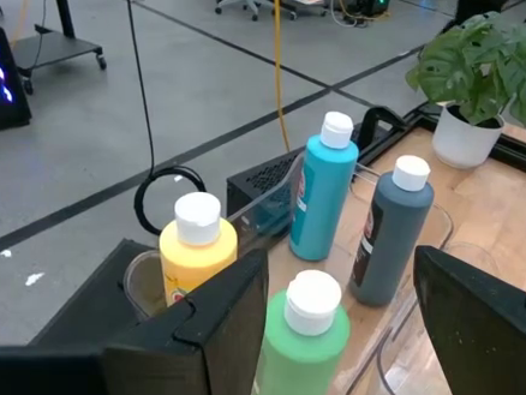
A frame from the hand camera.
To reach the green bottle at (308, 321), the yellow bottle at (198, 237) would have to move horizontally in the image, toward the right.
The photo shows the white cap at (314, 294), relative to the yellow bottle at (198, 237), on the right.
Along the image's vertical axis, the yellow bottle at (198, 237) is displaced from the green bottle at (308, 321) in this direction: up.
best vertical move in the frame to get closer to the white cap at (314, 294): down
